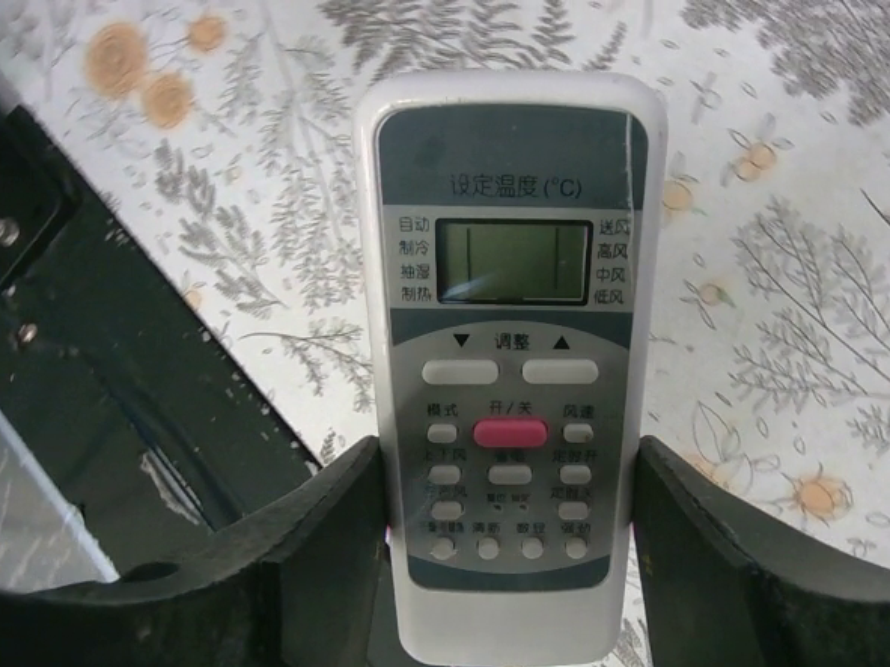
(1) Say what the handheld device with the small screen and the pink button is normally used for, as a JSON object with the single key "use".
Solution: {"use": "controlling an air conditioner"}
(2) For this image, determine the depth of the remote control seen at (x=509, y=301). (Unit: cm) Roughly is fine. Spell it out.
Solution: twelve centimetres
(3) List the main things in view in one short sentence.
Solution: There is a white and grey remote control, two dark gripper fingers, a surface with a grey and orange plant pattern, and a dark object on the left.
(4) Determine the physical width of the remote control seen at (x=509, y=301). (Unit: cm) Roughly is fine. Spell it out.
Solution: five centimetres
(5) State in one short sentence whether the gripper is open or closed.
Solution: The gripper is partly open, with its two fingers on either side of the remote control.
